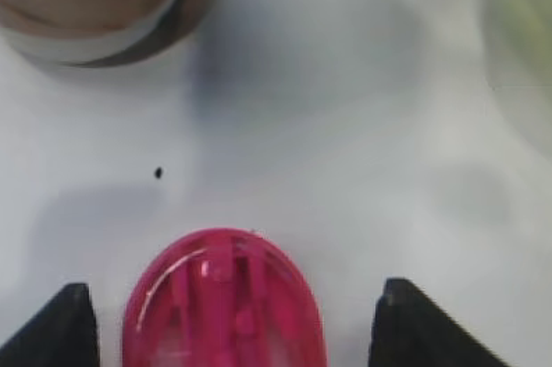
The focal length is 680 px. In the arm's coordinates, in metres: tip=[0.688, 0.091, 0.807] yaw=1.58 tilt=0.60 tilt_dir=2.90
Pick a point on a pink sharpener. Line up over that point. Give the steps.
Pink sharpener: at (224, 348)
Where the gripper would land: (226, 298)
Gap right in the image ≈ -0.001 m
Gap up in the image ≈ -0.009 m
Image right, in the arm's axes = (cos(yaw), sin(yaw)) = (cos(1.58), sin(1.58)) = (-0.009, 1.000)
Image up, in the arm's axes = (-sin(yaw), cos(yaw)) = (-1.000, -0.009)
Move = gap right × image right + gap up × image up = -0.001 × (-0.009, 1.000) + (-0.009) × (-1.000, -0.009) = (0.009, -0.001) m
Target = tip + move = (0.688, 0.091) + (0.009, -0.001) = (0.697, 0.090) m
Distance to move = √(0.009² + (-0.001)²) = 0.009 m
Lined up before the move (within 0.02 m)? 0.009 < 0.02, so yes
